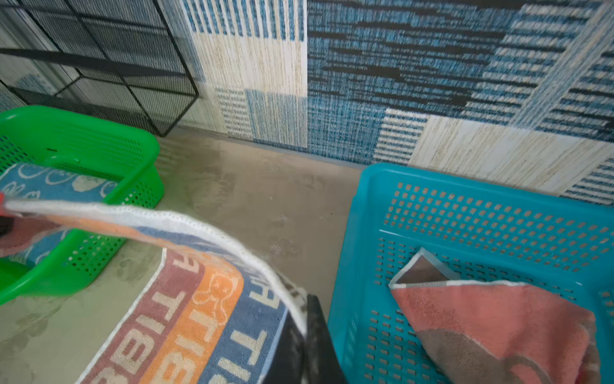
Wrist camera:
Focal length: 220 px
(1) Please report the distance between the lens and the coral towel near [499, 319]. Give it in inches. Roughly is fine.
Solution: 9 in
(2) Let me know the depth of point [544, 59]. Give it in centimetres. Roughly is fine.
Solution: 27 cm
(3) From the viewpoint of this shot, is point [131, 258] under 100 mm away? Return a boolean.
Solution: False
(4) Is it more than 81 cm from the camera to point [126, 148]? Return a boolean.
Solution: False
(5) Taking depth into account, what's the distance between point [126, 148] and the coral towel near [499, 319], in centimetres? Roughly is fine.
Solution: 58 cm
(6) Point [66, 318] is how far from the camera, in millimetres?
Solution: 286 mm
